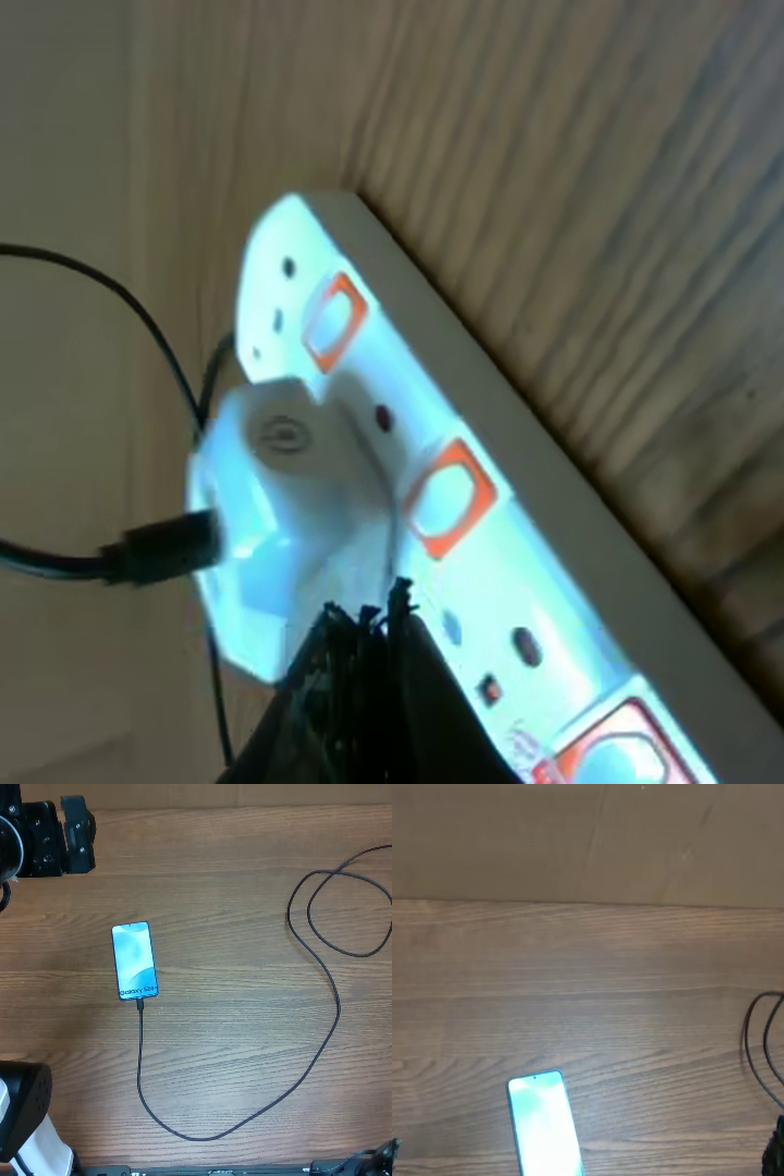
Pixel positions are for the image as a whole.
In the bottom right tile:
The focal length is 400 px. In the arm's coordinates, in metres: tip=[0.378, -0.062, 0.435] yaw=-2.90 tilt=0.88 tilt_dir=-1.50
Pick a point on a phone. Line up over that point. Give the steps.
Phone: pixel (544, 1147)
Where the gripper would land: (510, 1166)
Offset right in the image ≈ 0.042 m
Offset up in the image ≈ 0.024 m
Image right, in the arm's axes = (cos(yaw), sin(yaw)) = (cos(-2.90), sin(-2.90)) = (-0.971, -0.239)
Image up, in the arm's axes = (-sin(yaw), cos(yaw)) = (0.239, -0.971)
Move = offset right · image right + offset up · image up = 0.042 · (-0.971, -0.239) + 0.024 · (0.239, -0.971) = (-0.035, -0.033) m
New position = tip + move = (0.378, -0.062) + (-0.035, -0.033) = (0.343, -0.095) m
Length of the move = √((-0.035)² + (-0.033)²) = 0.048 m
Already lined up (within 0.02 m)? 0.048 ≥ 0.02, so no
